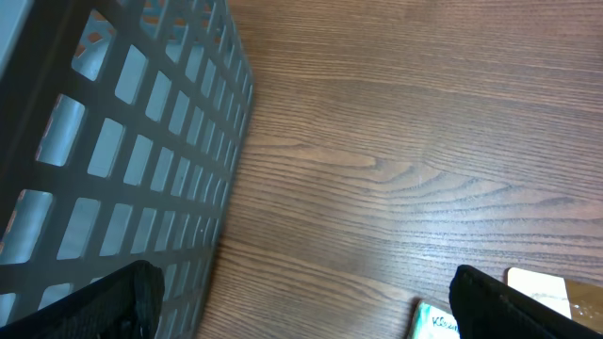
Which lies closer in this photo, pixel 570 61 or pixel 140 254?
pixel 140 254

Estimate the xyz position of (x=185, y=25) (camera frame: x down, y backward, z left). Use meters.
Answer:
(-0.090, -0.190, 0.073)

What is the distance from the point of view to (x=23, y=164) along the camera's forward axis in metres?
0.106

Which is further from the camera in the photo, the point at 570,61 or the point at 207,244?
the point at 570,61

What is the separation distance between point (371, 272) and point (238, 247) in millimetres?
141

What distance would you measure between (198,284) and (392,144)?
0.785 ft

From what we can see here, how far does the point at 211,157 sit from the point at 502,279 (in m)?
0.289

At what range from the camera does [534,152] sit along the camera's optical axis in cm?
30.2

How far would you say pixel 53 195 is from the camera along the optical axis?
0.120 meters

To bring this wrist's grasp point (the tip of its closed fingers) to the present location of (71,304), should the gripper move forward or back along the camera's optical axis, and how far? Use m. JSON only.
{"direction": "back", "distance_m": 0.030}

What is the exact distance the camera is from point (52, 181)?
11.8 cm

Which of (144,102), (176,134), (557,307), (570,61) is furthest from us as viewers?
(570,61)

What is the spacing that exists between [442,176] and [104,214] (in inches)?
11.43

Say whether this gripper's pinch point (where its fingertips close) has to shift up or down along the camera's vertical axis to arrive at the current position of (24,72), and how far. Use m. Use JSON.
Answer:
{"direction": "up", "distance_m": 0.067}

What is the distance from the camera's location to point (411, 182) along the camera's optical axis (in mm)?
316

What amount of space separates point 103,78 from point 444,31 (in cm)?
34.9

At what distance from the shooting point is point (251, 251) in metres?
0.326

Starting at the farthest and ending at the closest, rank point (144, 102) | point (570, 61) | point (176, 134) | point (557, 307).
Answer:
point (570, 61), point (557, 307), point (176, 134), point (144, 102)

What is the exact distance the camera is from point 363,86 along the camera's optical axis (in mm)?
348

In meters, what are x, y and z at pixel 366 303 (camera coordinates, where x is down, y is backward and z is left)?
(0.130, -0.297, -0.062)

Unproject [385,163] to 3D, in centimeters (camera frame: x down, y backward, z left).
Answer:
(-0.7, -32.4, -8.8)

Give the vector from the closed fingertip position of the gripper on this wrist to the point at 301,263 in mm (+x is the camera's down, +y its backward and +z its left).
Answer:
(62, -220, 0)

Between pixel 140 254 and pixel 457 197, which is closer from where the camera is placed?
pixel 140 254

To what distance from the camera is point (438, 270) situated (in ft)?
0.961

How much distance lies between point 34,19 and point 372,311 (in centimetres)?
31.2

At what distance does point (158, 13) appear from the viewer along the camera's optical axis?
162 mm

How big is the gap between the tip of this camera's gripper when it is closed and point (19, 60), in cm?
11.5
